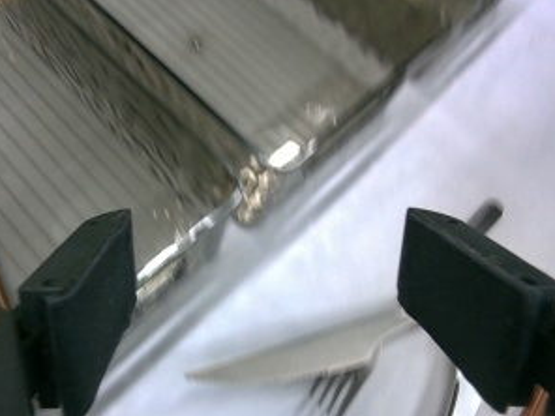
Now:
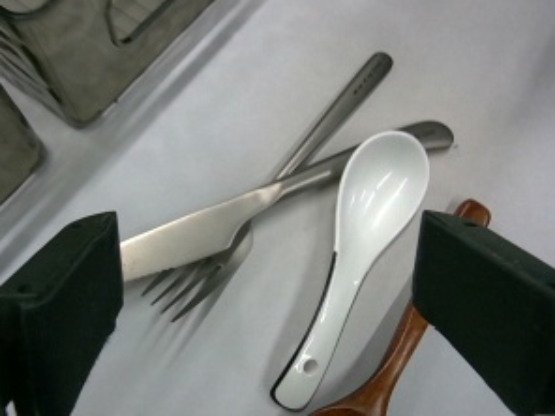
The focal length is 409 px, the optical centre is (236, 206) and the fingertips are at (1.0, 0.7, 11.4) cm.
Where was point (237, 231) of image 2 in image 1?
[376, 344]
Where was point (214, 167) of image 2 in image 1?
[353, 282]
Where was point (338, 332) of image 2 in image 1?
out of view
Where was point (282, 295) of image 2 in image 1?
[404, 408]
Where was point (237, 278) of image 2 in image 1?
[366, 387]
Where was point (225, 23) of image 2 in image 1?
[367, 152]
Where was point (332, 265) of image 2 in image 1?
[456, 391]
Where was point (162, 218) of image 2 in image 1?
[310, 324]
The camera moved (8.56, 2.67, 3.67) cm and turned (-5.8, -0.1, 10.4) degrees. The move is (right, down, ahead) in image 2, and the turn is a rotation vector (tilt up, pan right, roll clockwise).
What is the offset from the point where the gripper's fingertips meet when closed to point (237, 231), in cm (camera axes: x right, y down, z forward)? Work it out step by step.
In image 1: (376, 344)
Lens distortion: small
With the camera's turn undone = (376, 344) rotated by (5.8, 0.1, -10.4) degrees = (392, 273)
Disparity in x = 392 − 237 = 155 px
Pixels from centre = 392 − 236 = 156 px
Depth = (focal length × move right − pixels from centre × move ahead) / disparity = (409 × 8.56 − 156 × 3.67) / 155 = (3501.04 − 572.52) / 155 = 2928.52 / 155 = 18.9 cm
Right of the camera = (x − centre x) × depth / focal length = (237 − 236) × 18.9 / 409 = 0.0 cm
Down from the camera = (y − centre y) × depth / focal length = (231 − 206) × 18.9 / 409 = 1.2 cm
From the fingertips = (right, down, depth) − fingertips = (0.0, 1.2, 18.9) − (1.0, 0.7, 11.4) = (-1.0, 0.5, 7.5) cm
Between the fingers? no
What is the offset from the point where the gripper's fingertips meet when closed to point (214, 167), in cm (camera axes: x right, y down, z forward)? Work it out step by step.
In image 1: (353, 282)
Lens distortion: small
With the camera's turn undone = (353, 282) rotated by (5.8, 0.1, -10.4) degrees = (360, 218)
Disparity in x = 360 − 214 = 146 px
Pixels from centre = 360 − 236 = 124 px
Depth = (focal length × move right − pixels from centre × move ahead) / disparity = (409 × 8.56 − 124 × 3.67) / 146 = (3501.04 − 455.08) / 146 = 3045.96 / 146 = 20.9 cm
Right of the camera = (x − centre x) × depth / focal length = (214 − 236) × 20.9 / 409 = -1.1 cm
Down from the camera = (y − centre y) × depth / focal length = (167 − 206) × 20.9 / 409 = -2.0 cm
From the fingertips = (right, down, depth) − fingertips = (-1.1, -2.0, 20.9) − (1.0, 0.7, 11.4) = (-2.1, -2.7, 9.5) cm
Between the fingers? no
